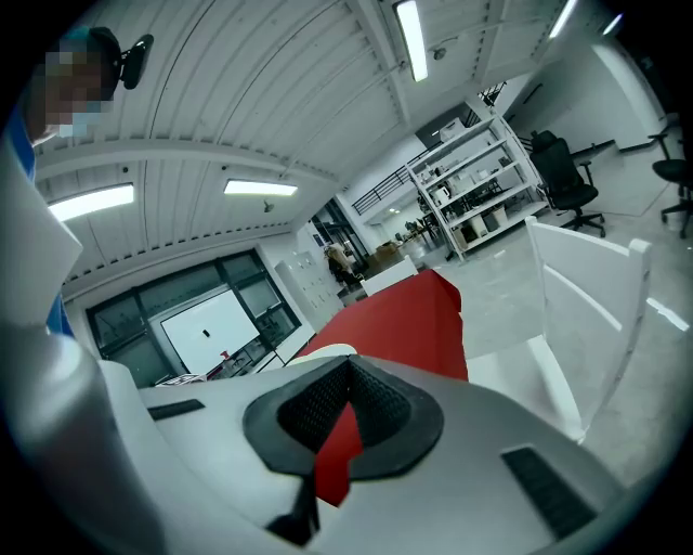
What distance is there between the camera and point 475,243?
2107 mm

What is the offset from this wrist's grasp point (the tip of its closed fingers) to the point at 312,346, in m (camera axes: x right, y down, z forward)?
(-0.143, 0.229, 0.511)

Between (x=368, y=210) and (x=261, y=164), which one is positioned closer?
(x=261, y=164)

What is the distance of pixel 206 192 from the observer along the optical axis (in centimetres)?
151.5

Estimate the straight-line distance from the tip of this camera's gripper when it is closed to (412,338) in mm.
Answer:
266

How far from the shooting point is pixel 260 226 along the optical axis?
10.365 feet

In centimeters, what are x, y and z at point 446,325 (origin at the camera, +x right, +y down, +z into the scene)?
(25.3, 13.0, 38.3)

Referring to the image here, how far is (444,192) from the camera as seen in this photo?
6.961 feet

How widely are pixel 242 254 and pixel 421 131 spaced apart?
23.763 ft

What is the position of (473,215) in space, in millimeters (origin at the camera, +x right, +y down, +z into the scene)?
(1851, -911, 2024)

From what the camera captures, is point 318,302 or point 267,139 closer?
point 267,139

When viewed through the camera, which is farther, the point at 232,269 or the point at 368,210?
the point at 368,210

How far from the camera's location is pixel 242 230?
284.6 cm

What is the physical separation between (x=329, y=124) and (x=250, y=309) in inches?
126.30

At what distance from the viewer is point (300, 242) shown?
413.1 centimetres

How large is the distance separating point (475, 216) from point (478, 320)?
67.78 inches

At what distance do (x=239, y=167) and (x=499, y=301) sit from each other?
3098 mm

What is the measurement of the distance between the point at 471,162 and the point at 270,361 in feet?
14.38

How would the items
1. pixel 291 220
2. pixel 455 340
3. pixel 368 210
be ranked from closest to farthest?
pixel 455 340 → pixel 291 220 → pixel 368 210

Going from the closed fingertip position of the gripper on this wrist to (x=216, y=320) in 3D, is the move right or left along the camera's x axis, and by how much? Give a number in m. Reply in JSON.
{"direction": "left", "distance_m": 1.775}

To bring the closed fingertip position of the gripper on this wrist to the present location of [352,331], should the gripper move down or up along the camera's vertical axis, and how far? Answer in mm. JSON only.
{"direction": "down", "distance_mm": 136}

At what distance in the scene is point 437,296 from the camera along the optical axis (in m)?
0.47

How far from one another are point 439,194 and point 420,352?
8.667ft

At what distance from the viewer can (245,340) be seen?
1.98 metres

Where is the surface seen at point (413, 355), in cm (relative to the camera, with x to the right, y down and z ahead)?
(11.5, 14.4, 27.1)

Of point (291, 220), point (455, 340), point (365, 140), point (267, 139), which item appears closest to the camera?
point (455, 340)

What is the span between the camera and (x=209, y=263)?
249.9cm
